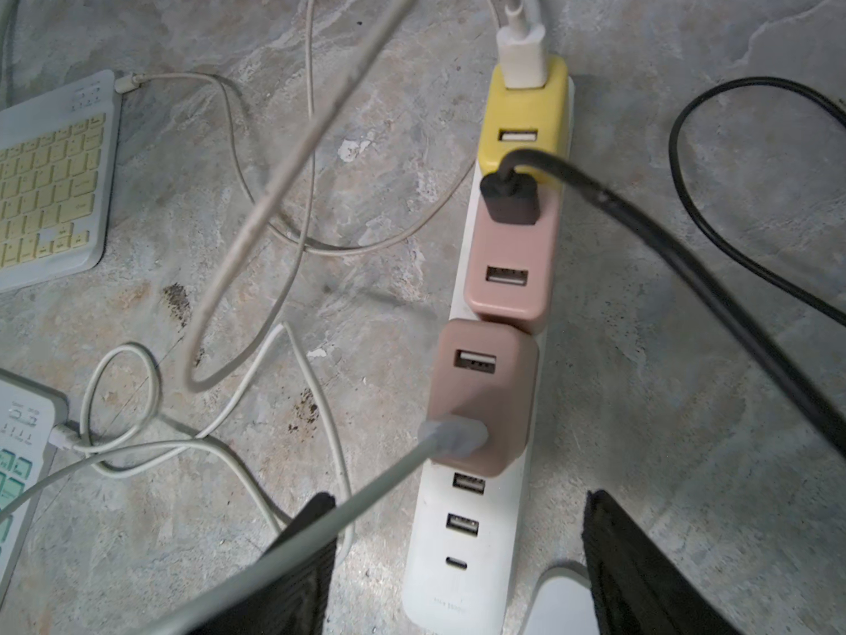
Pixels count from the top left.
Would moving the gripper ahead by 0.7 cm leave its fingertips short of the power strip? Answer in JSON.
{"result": true}
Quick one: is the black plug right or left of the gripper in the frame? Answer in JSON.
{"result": "right"}
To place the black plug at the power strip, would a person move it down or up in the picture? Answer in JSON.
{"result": "down"}
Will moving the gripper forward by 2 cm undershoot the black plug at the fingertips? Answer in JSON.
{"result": true}
